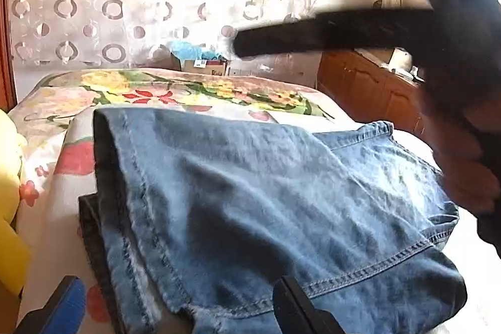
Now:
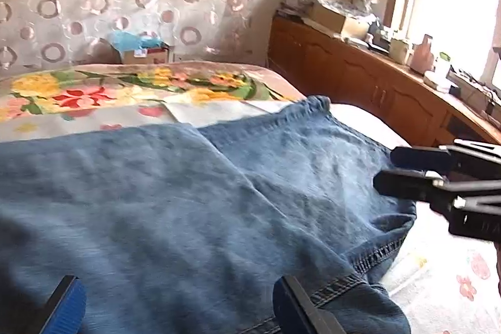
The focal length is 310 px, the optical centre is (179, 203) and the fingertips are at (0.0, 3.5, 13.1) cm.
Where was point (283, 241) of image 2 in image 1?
[381, 217]
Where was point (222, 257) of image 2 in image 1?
[349, 220]
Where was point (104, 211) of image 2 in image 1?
[270, 179]
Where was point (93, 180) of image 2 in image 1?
[260, 156]
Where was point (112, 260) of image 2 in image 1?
[283, 213]
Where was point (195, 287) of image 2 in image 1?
[338, 236]
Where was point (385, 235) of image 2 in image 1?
[440, 225]
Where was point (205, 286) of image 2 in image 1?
[343, 237]
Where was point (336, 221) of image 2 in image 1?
[407, 212]
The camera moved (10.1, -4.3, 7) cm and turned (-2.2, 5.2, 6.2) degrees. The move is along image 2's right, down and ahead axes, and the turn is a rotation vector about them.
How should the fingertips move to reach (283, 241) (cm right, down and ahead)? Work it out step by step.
Same point in image 1: (381, 217)
Lens distortion: too large to triangulate
Depth by eye ≈ 20.1 cm
Right of the camera ≈ 7.1 cm
Down from the camera ≈ 2.6 cm
From the fingertips = (right, down, depth) − fingertips = (7.1, 2.6, 20.1) − (0.0, 3.5, 13.1) = (7.1, -0.9, 7.0) cm
Between the fingers? no
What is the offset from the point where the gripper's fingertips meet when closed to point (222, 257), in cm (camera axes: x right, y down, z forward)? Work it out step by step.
Same point in image 1: (349, 220)
Lens distortion: too large to triangulate
Depth by eye ≈ 18.7 cm
Right of the camera = (x − centre x) × depth / focal length = (222 − 179) × 18.7 / 310 = 2.6 cm
Down from the camera = (y − centre y) × depth / focal length = (257 − 203) × 18.7 / 310 = 3.3 cm
From the fingertips = (right, down, depth) − fingertips = (2.6, 3.3, 18.7) − (0.0, 3.5, 13.1) = (2.6, -0.2, 5.6) cm
Between the fingers? no
